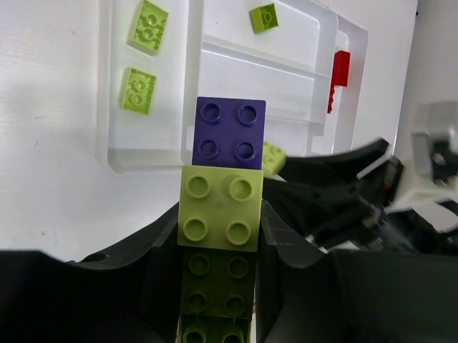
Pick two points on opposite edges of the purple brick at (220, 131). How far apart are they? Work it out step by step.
Real span ≈ 3.0 cm
Edges: (194, 130), (262, 135)
Span in pixels = √((262 - 194)² + (135 - 130)²) = 68 px
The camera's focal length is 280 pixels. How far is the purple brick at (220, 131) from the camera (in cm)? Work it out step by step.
Distance from the camera = focal length · real span / span in pixels = 280 · 3.0 / 68 = 12.4 cm
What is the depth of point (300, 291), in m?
0.048
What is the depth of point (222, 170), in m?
0.108
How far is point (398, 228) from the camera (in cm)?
22.8
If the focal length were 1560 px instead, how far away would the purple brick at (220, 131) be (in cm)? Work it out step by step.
Distance from the camera = focal length · real span / span in pixels = 1560 · 3.0 / 68 = 68.8 cm
